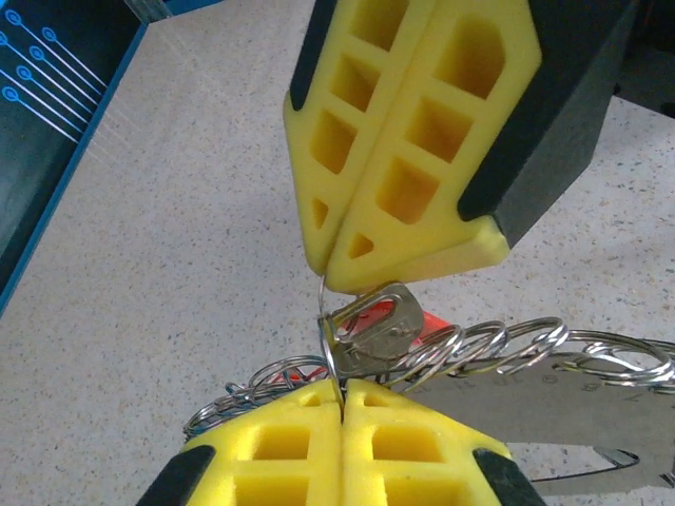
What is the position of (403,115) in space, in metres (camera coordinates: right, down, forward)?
(0.011, -0.024, 0.070)

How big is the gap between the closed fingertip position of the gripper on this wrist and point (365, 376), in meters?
0.008

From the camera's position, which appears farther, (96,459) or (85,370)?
(85,370)

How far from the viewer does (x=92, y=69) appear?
0.617 meters

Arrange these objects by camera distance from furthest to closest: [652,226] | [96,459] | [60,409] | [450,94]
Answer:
[60,409], [96,459], [652,226], [450,94]

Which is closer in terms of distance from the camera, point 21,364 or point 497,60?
point 497,60

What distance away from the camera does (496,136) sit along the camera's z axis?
6.1cm

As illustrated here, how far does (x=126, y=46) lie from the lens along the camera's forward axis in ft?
2.201

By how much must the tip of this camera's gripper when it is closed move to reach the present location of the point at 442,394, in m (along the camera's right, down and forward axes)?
(0.023, -0.001, 0.003)

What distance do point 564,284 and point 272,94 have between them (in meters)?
0.355

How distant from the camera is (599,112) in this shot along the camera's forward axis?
71 millimetres

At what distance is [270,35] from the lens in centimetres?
51.5

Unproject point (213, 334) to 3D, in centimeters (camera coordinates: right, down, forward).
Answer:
(-10.4, 6.9, 34.5)

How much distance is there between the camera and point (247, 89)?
482 mm

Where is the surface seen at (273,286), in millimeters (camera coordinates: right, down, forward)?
(-53, 28, 345)

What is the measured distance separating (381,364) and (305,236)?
3.3 centimetres

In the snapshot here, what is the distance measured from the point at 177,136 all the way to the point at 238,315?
265mm

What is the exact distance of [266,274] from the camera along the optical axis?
353 mm

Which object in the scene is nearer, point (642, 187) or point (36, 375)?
point (642, 187)

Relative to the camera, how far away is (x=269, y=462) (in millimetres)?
60

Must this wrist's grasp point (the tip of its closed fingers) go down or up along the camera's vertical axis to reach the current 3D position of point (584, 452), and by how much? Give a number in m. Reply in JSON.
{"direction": "down", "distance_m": 0.075}

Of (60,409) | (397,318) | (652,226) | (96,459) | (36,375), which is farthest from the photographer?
(36,375)

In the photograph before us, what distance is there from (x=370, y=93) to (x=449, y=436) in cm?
6.7

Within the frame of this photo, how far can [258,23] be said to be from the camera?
537 millimetres

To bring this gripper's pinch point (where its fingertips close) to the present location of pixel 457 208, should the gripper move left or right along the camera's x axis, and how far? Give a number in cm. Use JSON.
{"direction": "right", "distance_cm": 1.8}

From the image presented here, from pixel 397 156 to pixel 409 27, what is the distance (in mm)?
21

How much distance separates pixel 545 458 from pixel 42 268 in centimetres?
53.0
